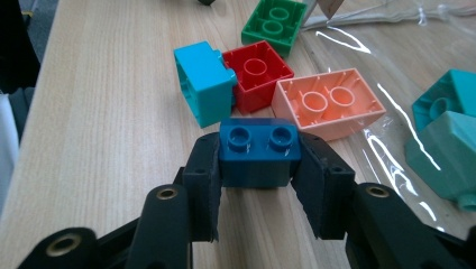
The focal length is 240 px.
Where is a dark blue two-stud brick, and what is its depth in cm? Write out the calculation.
Pixel: (258, 151)
Endpoints: (220, 152), (300, 152)
Apparent size = 300 - 220 = 80 px
True size ~ 2.9 cm
Depth = focal length * true size / apparent size = 240 * 2.9 / 80 = 8.7 cm
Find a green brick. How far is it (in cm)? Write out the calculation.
Pixel: (274, 21)
Endpoints: (251, 15), (298, 31)
Apparent size = sqrt((298 - 251)**2 + (31 - 15)**2) = 50 px
True size ~ 3.2 cm
Depth = focal length * true size / apparent size = 240 * 3.2 / 50 = 15.4 cm
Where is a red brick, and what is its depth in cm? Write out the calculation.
Pixel: (256, 73)
Endpoints: (251, 45), (269, 104)
Apparent size = sqrt((269 - 251)**2 + (104 - 45)**2) = 62 px
True size ~ 3.6 cm
Depth = focal length * true size / apparent size = 240 * 3.6 / 62 = 13.9 cm
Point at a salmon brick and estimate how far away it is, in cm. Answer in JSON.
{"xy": [328, 103], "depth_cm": 12.5}
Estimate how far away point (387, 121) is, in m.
0.146
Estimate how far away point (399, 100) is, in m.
0.155
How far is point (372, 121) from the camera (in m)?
0.124
